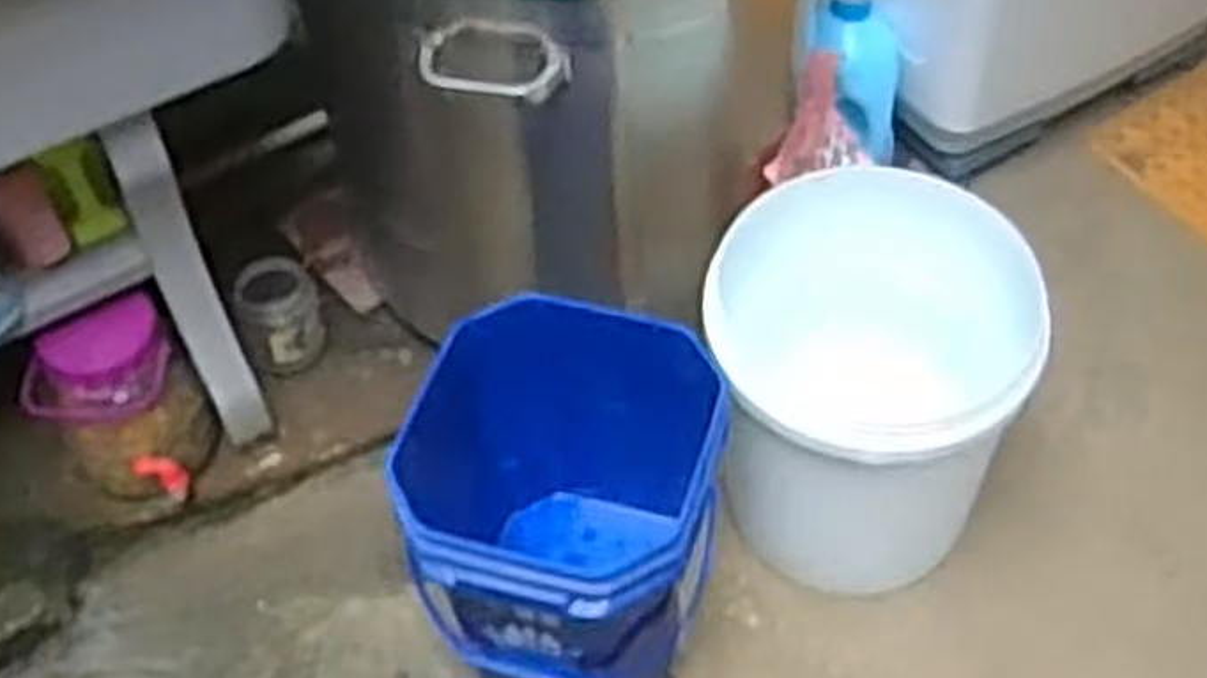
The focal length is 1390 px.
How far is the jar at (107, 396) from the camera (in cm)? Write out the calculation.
Endpoints: (79, 313), (182, 503)
Real size: about 22.7 cm
Size in pixels = sqrt((182 - 79)^2 + (503 - 313)^2) = 216 px
Depth = focal length * real size / size in pixels = 1390 * 22.7 / 216 = 146.1 cm
